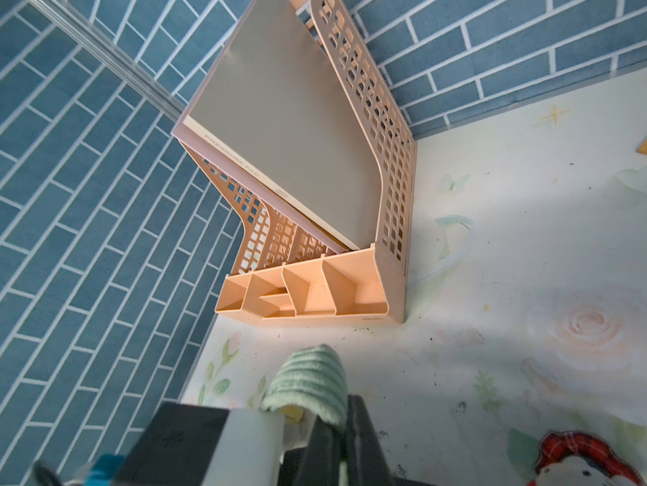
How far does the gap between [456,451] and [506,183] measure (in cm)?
31.2

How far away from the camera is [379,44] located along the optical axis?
427 mm

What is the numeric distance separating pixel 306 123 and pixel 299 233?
0.182 metres

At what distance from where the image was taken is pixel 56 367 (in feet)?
1.694

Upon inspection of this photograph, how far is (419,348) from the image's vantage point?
0.333 metres

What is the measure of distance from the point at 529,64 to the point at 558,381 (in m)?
0.393

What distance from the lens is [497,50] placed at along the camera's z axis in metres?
0.383

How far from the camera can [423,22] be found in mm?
385

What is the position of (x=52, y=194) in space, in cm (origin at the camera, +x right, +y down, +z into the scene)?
(-50.0, -8.3, 53.1)

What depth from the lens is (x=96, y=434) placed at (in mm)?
550

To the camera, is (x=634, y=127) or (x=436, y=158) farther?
(x=436, y=158)

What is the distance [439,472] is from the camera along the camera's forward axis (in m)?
0.264

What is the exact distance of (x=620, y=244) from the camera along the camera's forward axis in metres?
0.259

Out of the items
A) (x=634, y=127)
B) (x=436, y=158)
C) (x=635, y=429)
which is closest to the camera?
(x=635, y=429)

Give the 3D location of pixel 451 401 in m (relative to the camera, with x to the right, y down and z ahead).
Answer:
(0.140, 0.161, 0.286)

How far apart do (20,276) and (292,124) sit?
1.808ft

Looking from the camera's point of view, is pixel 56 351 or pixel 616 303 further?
pixel 56 351

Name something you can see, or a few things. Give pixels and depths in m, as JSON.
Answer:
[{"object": "orange file rack", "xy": [396, 280], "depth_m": 0.362}, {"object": "strap", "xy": [313, 380], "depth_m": 0.084}]
